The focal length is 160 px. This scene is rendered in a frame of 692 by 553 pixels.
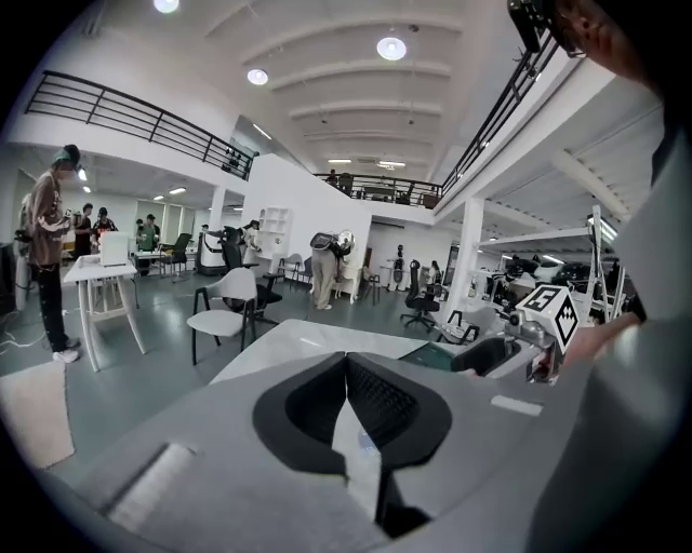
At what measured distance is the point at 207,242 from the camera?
129.13 inches

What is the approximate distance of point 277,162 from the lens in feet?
13.43

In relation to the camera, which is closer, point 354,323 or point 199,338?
point 199,338

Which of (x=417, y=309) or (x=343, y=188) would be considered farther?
(x=343, y=188)

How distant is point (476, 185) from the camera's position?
2.06 meters

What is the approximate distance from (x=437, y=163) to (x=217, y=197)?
303.30 inches

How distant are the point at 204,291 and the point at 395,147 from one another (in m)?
8.78

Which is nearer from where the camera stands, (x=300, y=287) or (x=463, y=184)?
(x=463, y=184)

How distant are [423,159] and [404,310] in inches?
301.27

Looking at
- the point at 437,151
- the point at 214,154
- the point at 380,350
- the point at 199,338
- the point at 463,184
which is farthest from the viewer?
the point at 437,151

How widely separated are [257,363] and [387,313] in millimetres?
3227

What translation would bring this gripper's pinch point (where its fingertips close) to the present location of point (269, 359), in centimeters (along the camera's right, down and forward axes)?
(-25.3, 22.1, 34.7)

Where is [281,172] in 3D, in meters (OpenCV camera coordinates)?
(-1.866, -2.911, 4.079)

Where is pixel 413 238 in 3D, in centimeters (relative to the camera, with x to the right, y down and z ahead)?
(247.2, -129.8, 571.2)

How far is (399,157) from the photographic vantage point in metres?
7.03

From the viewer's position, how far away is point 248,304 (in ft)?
3.58

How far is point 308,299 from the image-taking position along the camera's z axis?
10.917 ft

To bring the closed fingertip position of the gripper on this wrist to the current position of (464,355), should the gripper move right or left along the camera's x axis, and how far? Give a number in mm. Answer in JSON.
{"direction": "right", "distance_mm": 172}

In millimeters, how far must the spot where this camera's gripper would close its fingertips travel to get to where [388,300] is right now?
4552

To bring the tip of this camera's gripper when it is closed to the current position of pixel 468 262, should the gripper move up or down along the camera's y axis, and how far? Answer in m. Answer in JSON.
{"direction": "up", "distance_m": 0.228}

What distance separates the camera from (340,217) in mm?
3957

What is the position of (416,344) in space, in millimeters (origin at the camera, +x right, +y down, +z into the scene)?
(346, 351, 733)

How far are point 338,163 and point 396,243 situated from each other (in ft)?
19.83

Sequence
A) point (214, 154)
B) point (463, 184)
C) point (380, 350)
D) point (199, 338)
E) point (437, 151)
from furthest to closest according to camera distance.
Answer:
point (437, 151), point (214, 154), point (463, 184), point (199, 338), point (380, 350)

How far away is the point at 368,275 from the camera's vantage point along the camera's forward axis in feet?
12.96

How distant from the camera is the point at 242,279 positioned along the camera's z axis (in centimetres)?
131.3

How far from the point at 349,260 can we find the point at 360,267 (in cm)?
31.4
